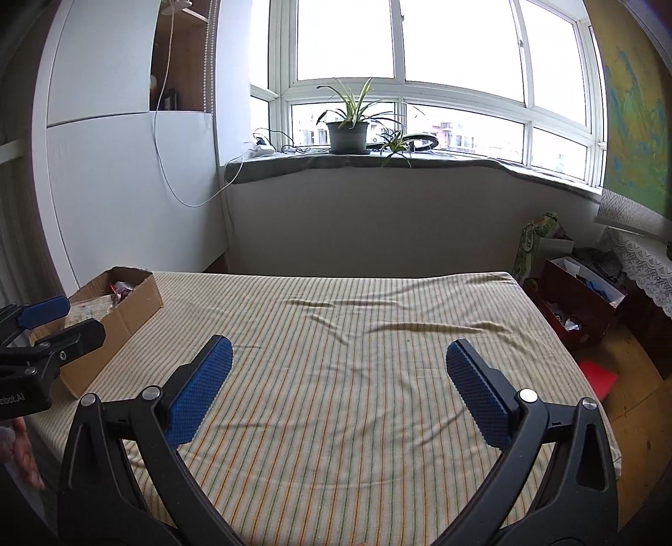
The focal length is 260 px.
Question: What is the true 3D distance from pixel (474, 308) to pixel (455, 214) (inches)? Number only.
Answer: 20.0

Question: What's the camera depth reading for pixel (413, 89) (inches)? Number only.
Answer: 48.1

Question: how far away is pixel (455, 214) from the camera in this shot
Use inches. Number only.
Answer: 30.8

